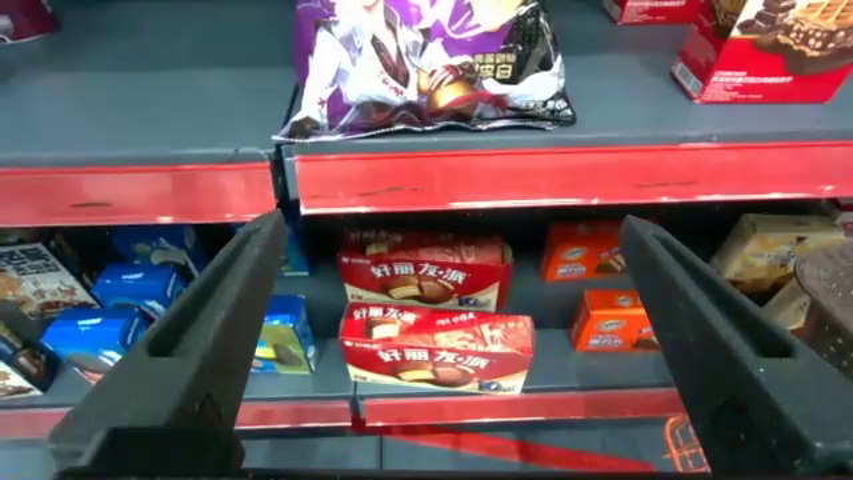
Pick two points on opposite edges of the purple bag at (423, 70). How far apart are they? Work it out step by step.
Real size: about 16.8 cm
Opposite edges: (297, 70), (564, 70)
Apparent size = 564 - 297 = 267 px
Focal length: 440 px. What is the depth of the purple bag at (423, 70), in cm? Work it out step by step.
Distance from the camera = focal length * real size / apparent size = 440 * 16.8 / 267 = 27.7 cm
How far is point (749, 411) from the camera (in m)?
0.074
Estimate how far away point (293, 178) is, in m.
0.293
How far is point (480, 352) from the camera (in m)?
0.527
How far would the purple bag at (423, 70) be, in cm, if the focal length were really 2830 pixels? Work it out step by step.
Distance from the camera = focal length * real size / apparent size = 2830 * 16.8 / 267 = 178.1 cm
